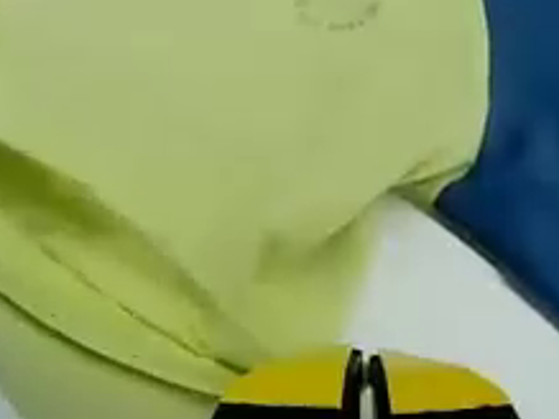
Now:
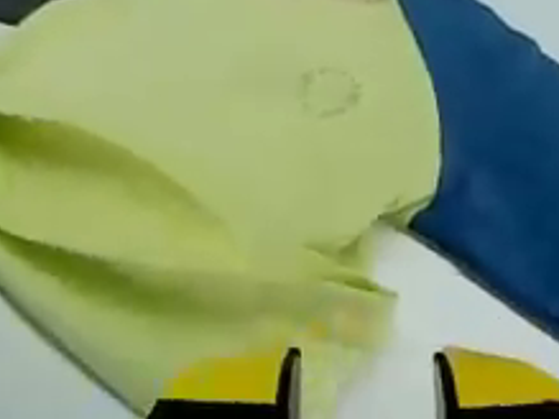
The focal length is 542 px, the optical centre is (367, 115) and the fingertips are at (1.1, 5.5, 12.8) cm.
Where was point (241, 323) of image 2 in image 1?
[199, 306]
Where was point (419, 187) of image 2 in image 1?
[458, 147]
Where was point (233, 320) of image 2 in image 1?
[190, 301]
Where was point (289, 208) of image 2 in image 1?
[279, 154]
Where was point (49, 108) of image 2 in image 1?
[4, 22]
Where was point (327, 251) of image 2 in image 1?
[306, 236]
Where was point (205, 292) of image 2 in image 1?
[160, 258]
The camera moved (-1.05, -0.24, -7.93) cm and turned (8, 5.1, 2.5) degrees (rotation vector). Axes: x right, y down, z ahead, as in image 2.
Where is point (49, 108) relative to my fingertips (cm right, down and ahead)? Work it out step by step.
In image 1: (4, 22)
Lens distortion: too large to triangulate
Depth by eye ≈ 26.7 cm
Right of the camera ≈ -17.8 cm
Down from the camera ≈ -0.4 cm
Offset = (right, down, depth) - fingertips = (-17.8, -0.4, 26.7) - (1.1, 5.5, 12.8) = (-18.9, -5.9, 13.9) cm
Between the fingers? no
